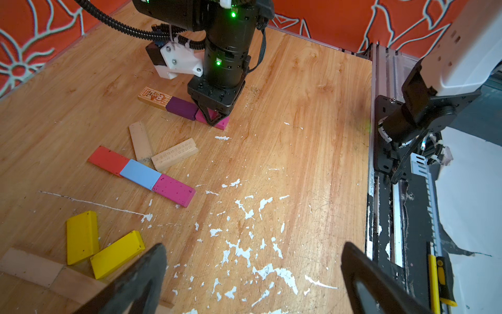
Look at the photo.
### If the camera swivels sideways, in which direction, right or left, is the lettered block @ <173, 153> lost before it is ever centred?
right

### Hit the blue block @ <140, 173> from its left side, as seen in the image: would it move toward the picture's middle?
yes

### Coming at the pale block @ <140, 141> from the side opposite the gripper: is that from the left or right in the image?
left

